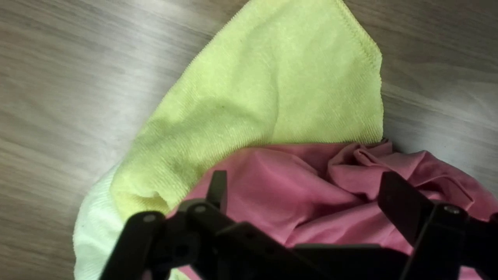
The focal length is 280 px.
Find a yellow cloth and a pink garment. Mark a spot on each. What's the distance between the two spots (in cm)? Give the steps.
Yellow cloth: at (279, 84), depth ≈ 23.2 cm
Pink garment: at (303, 189), depth ≈ 21.5 cm
Difference in the image plane ≈ 8.4 cm
Depth difference = 23.2 - 21.5 = 1.7 cm
Distance = √(difference in the image plane² + depth difference²) = √(8.4² + 1.7²) = 8.6 cm
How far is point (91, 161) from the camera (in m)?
0.239
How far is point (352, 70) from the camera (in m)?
0.233
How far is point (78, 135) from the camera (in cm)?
23.5
